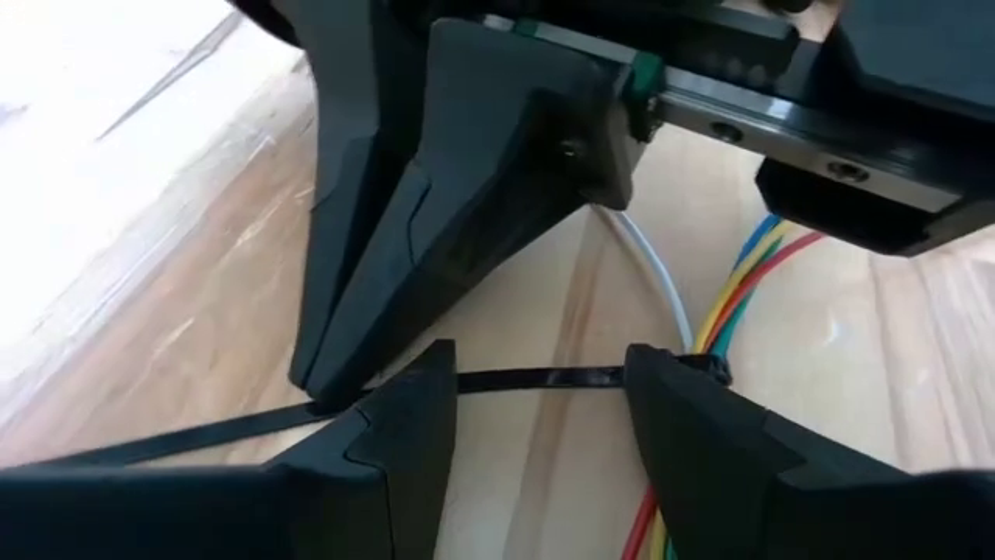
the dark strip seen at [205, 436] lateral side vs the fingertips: Left.
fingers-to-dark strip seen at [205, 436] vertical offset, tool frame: Down: 8 millimetres.
